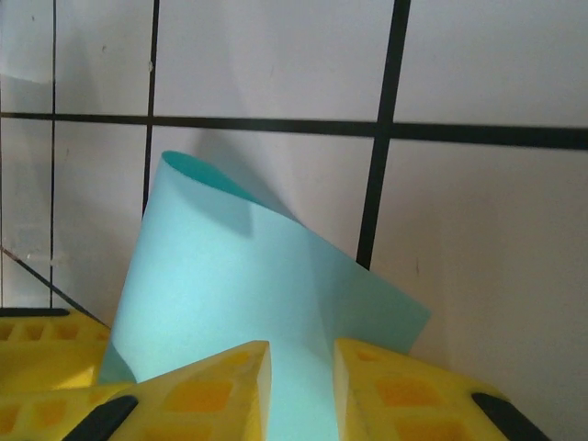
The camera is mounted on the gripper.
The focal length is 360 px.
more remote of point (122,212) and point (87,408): Point (122,212).
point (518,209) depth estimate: 6.9 cm.
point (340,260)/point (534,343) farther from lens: Point (340,260).
